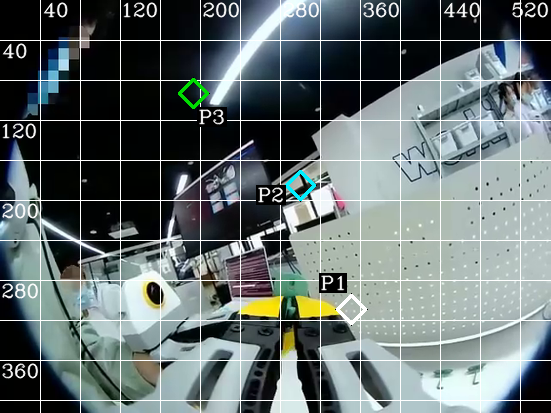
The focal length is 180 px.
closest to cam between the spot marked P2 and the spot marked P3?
spot marked P3
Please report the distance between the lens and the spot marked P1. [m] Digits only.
0.40
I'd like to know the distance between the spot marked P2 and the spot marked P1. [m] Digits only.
4.09
